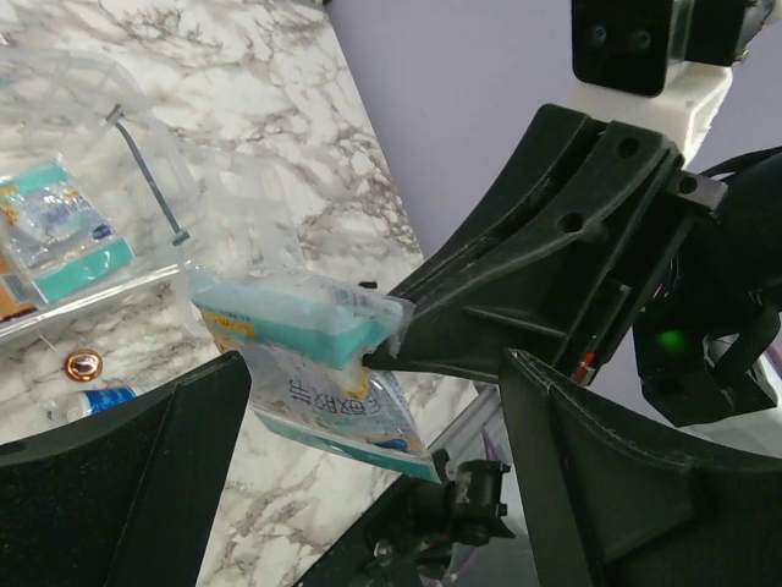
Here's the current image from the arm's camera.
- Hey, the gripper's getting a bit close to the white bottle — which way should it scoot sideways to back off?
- Right
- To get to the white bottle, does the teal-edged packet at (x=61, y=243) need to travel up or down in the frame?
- Down
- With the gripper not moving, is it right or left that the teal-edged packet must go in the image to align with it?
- Right
